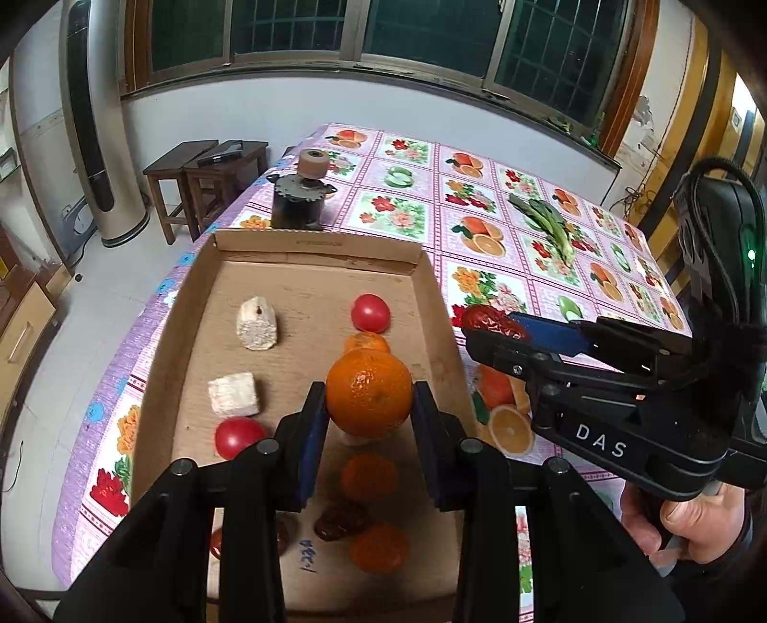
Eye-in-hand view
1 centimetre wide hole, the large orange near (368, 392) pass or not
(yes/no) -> no
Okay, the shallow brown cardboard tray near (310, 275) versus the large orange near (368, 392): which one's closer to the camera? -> the large orange
